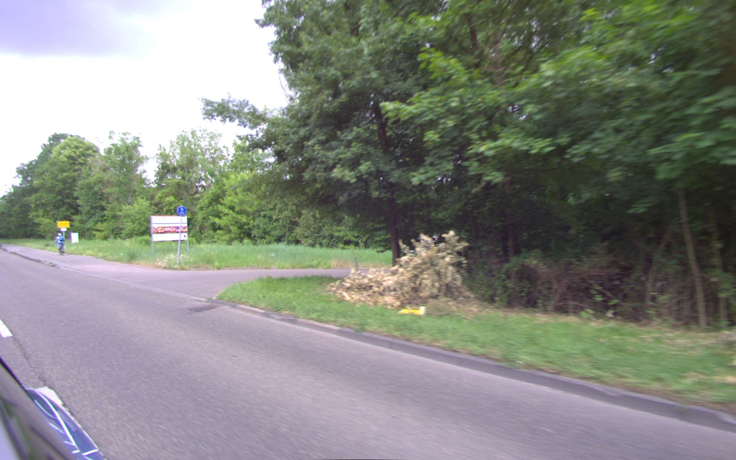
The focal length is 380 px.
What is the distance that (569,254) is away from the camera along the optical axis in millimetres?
8095

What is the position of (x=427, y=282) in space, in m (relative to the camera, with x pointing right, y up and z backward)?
(1.20, -0.97, -7.11)

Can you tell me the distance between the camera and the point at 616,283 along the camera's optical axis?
302 inches

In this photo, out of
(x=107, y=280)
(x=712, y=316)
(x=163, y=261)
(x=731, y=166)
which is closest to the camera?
(x=731, y=166)

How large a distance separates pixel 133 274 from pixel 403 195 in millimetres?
11757

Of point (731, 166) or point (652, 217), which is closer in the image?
point (731, 166)

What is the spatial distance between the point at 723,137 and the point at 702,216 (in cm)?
170

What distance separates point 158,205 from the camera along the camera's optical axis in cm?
5783

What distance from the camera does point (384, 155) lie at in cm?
878

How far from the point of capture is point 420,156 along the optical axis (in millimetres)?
9738

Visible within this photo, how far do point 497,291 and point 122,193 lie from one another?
67.9 metres

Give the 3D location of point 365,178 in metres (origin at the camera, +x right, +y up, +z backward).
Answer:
(0.09, 1.13, -8.74)

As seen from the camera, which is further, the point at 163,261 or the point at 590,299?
the point at 163,261

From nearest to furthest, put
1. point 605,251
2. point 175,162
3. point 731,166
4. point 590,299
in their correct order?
point 731,166 → point 605,251 → point 590,299 → point 175,162

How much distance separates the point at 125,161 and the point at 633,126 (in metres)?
72.9

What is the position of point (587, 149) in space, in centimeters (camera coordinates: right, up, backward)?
(377, 129, -641)

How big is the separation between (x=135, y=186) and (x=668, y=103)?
7765 cm

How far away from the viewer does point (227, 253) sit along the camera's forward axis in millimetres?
22124

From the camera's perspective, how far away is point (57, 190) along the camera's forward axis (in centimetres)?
7375

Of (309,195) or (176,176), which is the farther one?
(176,176)

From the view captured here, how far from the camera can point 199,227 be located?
53.5 meters

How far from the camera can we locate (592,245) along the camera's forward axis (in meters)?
7.94

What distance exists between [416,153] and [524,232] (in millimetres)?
4077
